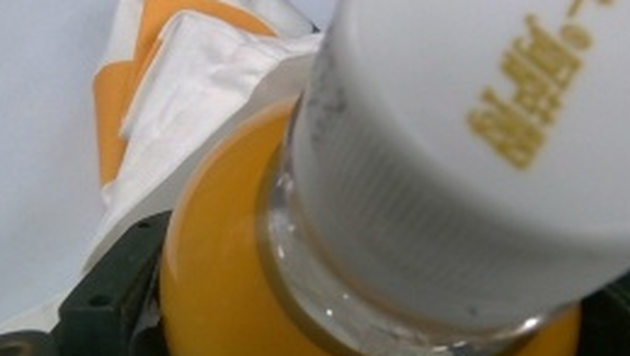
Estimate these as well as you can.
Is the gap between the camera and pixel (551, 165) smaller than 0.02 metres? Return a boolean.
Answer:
false
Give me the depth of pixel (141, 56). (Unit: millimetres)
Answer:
240 millimetres
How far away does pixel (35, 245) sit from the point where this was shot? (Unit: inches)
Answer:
10.2 inches
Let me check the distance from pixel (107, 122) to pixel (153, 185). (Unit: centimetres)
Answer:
9.2 centimetres
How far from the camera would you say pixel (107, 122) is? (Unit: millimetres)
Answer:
265 millimetres
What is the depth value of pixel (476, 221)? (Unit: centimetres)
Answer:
4.0 centimetres
